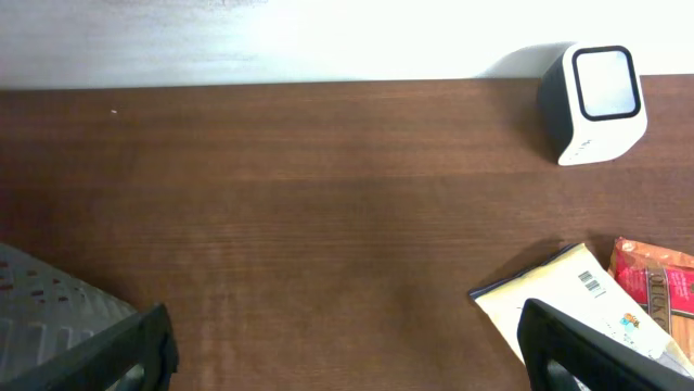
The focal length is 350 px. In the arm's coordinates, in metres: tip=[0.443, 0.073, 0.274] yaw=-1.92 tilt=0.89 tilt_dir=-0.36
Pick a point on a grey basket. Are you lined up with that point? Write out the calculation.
Grey basket: at (56, 310)
Spot straight below the gripper: (343, 349)
Offset right in the picture ≈ -0.180 m
Offset up in the picture ≈ 0.017 m
Picture right, in the arm's axes = (cos(yaw), sin(yaw)) = (cos(-1.92), sin(-1.92)) = (-0.342, -0.940)
Picture up, in the arm's axes = (-sin(yaw), cos(yaw)) = (0.940, -0.342)
Move = offset right × picture right + offset up × picture up = -0.180 × (-0.342, -0.940) + 0.017 × (0.940, -0.342) = (0.078, 0.163) m
Goal = tip + move = (0.443, 0.073) + (0.078, 0.163) = (0.521, 0.236) m
Distance to move = √(0.078² + 0.163²) = 0.181 m
Lined up (within 0.02 m)? 0.181 ≥ 0.02, so no
